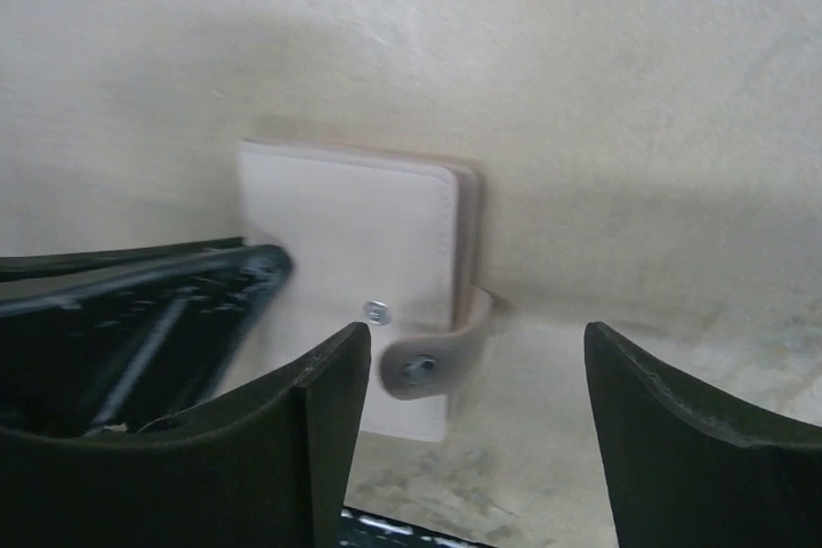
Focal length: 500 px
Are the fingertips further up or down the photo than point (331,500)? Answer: The fingertips are further up in the photo.
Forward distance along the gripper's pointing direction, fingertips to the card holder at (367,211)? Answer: The along-axis distance from the fingertips to the card holder at (367,211) works out to 1.4 in.
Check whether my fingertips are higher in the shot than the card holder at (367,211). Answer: No.
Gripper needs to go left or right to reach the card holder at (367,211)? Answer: Relative to the gripper, the card holder at (367,211) is on the left.
